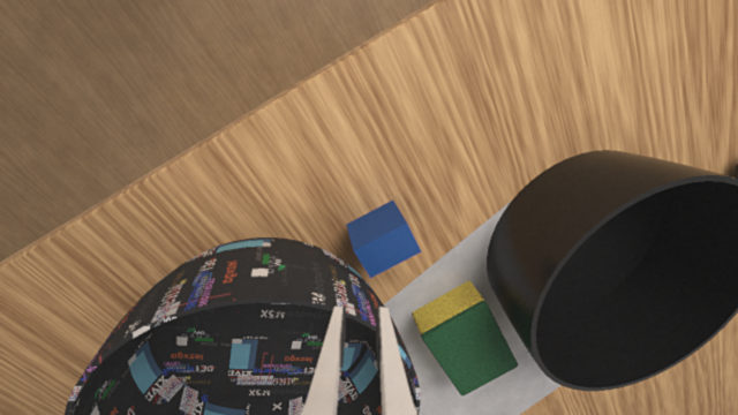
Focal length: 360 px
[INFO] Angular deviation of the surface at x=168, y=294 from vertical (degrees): 3
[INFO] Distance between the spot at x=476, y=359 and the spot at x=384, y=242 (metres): 0.18
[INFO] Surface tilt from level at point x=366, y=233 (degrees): 90
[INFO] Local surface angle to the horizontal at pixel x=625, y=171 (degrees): 85
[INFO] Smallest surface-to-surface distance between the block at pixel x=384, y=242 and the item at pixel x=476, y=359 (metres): 0.09
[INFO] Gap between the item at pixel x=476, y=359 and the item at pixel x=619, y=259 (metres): 0.01
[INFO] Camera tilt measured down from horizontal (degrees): 63
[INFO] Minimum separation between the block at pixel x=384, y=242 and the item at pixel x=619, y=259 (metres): 0.08
